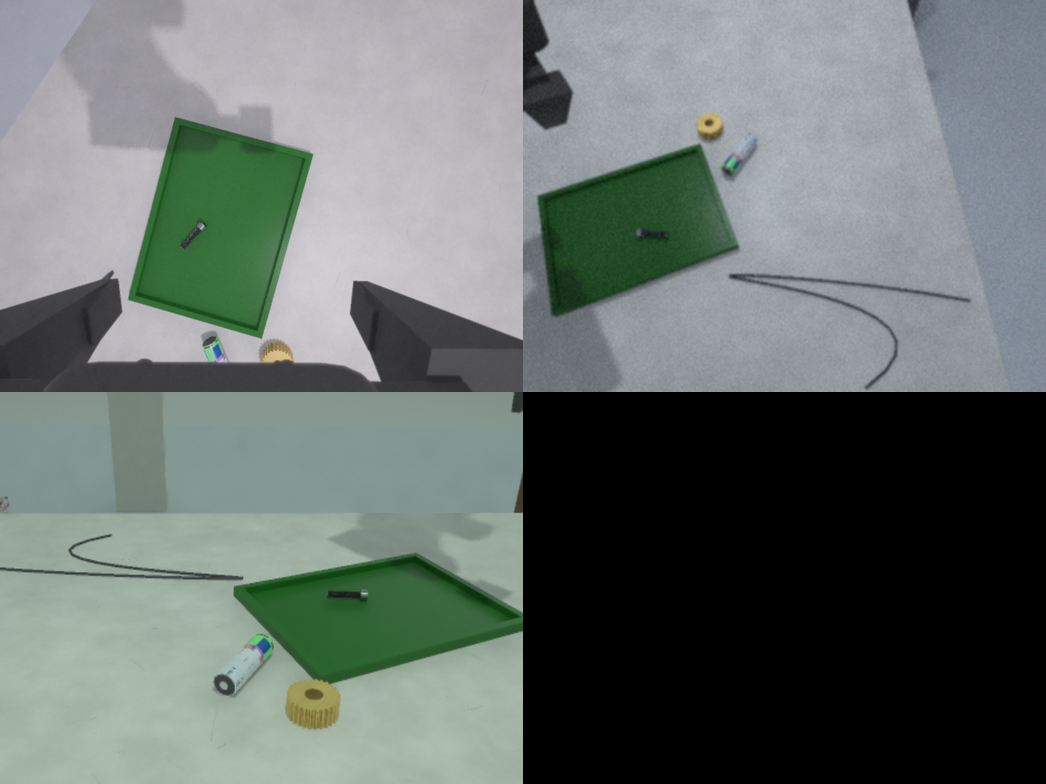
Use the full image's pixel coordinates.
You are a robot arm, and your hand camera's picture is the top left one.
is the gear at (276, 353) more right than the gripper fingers yes
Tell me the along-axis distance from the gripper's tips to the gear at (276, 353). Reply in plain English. Moving straight along its axis, the tool tip reaches the level of the gear at (276, 353) after 16.4 centimetres.
